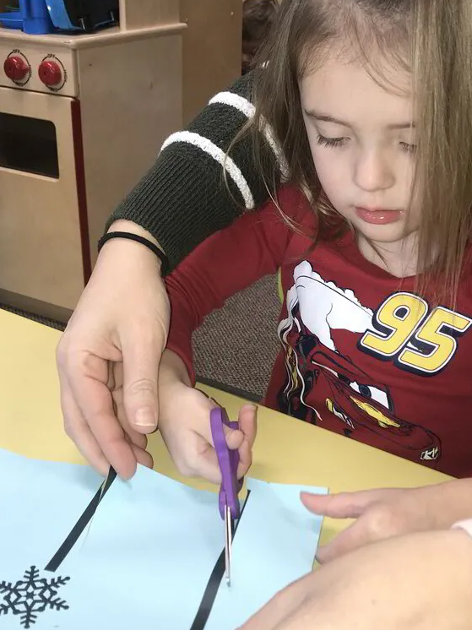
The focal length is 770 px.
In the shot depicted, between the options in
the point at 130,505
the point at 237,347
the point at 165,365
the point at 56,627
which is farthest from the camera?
the point at 237,347

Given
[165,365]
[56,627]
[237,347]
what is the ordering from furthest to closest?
1. [237,347]
2. [165,365]
3. [56,627]

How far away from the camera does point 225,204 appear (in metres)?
0.73

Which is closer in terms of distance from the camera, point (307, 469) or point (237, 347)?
point (307, 469)

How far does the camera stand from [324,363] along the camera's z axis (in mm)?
775

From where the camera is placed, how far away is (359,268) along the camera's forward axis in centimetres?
75

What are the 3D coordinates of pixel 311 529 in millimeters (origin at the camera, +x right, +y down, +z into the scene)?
(50, 143, 507)

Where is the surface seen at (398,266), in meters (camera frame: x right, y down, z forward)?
(0.16, -0.05, 0.74)

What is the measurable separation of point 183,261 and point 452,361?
0.93ft

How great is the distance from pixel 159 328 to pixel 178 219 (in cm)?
12

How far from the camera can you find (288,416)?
0.62m

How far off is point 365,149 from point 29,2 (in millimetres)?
1315

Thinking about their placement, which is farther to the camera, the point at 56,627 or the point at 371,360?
the point at 371,360

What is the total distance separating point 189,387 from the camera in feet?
2.09

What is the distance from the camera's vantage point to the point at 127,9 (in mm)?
1765

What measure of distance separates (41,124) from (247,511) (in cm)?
154

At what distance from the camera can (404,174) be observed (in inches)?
23.5

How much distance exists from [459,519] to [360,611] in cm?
20

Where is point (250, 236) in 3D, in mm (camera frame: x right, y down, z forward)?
(15, -83, 818)

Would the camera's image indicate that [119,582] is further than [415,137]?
No

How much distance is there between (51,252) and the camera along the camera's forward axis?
6.25ft

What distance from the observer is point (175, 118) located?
1996 mm

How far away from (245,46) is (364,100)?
2.40m
